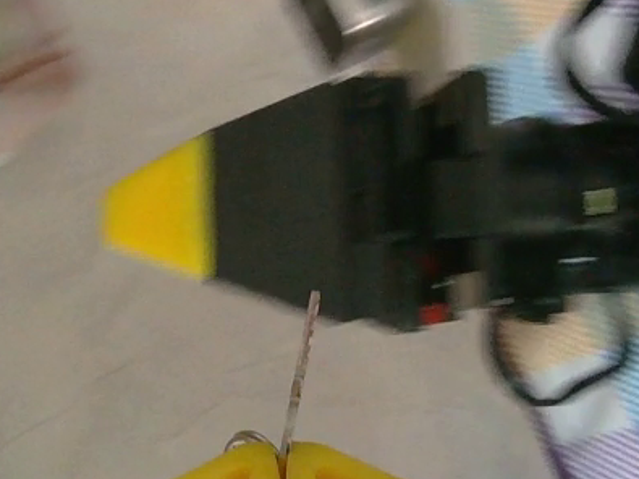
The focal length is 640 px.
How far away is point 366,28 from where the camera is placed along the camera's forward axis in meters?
0.192

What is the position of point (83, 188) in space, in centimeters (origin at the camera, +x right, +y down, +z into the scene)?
(-14.5, -3.1, 38.2)

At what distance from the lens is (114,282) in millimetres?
369

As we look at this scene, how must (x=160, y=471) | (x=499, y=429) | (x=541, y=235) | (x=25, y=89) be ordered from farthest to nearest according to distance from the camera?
1. (x=499, y=429)
2. (x=160, y=471)
3. (x=25, y=89)
4. (x=541, y=235)

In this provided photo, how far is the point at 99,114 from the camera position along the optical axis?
16.43 inches

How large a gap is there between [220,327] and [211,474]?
344 mm

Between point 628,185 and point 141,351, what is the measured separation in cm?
27.2

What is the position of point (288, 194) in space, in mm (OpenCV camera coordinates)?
(-7, -11, 151)

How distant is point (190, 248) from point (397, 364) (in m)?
0.431

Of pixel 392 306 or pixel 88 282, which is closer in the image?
pixel 392 306

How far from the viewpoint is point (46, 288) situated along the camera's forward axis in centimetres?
33.4

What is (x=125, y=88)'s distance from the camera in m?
0.447

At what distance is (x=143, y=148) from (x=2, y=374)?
191mm

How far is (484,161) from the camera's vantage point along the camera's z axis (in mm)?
153

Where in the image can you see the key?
(300, 364)

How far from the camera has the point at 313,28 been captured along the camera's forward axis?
8.47 inches

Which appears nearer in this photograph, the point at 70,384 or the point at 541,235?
the point at 541,235

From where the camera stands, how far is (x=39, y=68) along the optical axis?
282 mm
